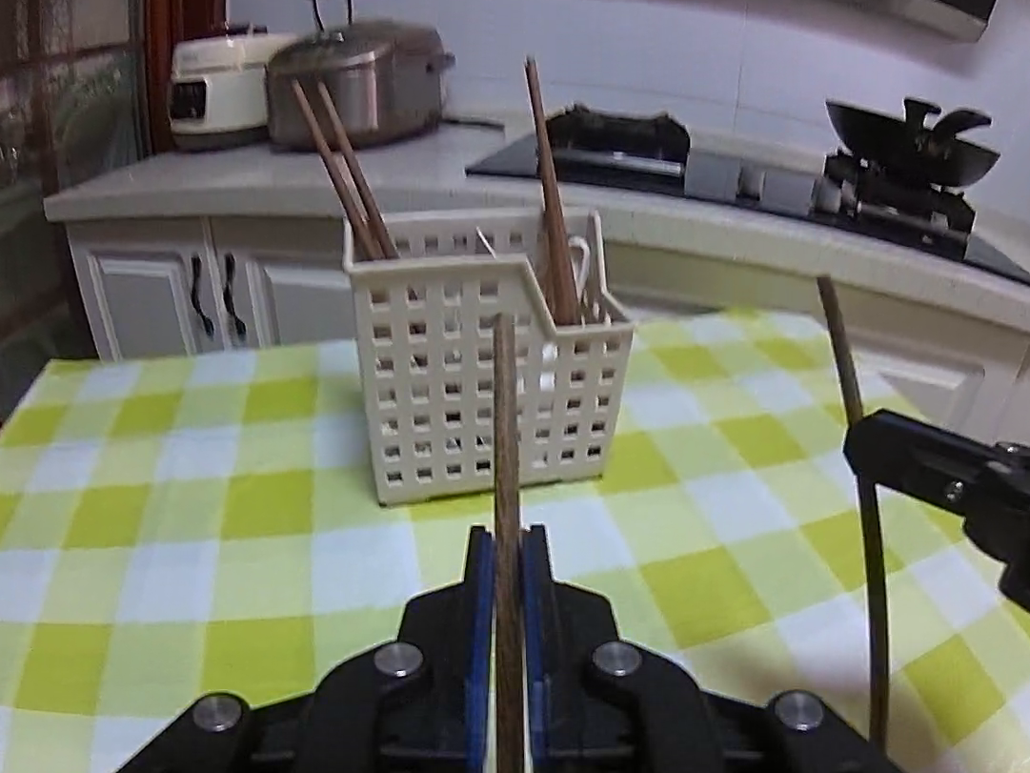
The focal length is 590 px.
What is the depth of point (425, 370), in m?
0.290
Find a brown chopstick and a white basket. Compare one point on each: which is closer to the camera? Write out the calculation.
Brown chopstick: at (354, 219), depth: about 30.5 cm
White basket: at (428, 309), depth: about 27.1 cm
Depths: 27.1 < 30.5
Answer: white basket
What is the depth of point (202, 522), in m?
0.312
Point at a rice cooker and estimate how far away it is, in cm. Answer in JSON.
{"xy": [216, 98], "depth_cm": 87.2}
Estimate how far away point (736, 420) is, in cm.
42.8
